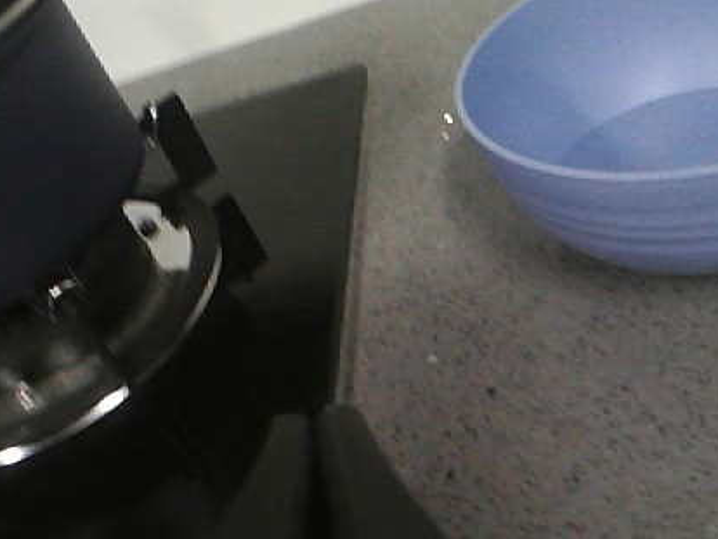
**to reach the blue bowl near (665, 104) the gripper should move how much each direction in its frame
I need it in centimeters.**
Right: 14cm, up: 0cm, forward: 24cm.

